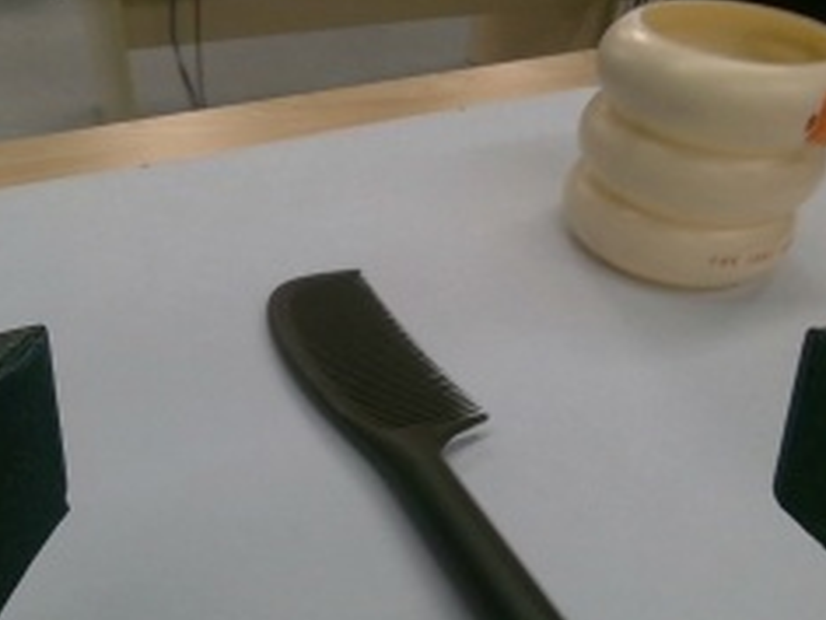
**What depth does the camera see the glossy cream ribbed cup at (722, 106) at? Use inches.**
11.0 in

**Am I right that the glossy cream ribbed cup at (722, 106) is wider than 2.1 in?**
yes

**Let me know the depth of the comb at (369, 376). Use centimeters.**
27.8 cm

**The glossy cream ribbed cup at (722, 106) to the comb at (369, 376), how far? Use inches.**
6.5 in

